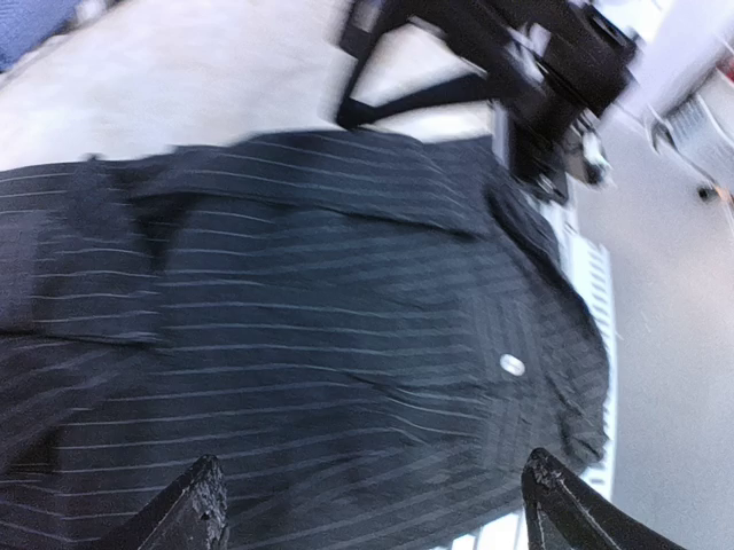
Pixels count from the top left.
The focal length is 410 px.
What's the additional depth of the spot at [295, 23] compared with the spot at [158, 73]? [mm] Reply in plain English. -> About 78 millimeters further away.
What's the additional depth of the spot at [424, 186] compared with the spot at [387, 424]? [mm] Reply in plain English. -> About 74 millimeters further away.
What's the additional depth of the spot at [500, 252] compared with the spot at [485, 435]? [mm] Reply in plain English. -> About 68 millimeters further away.
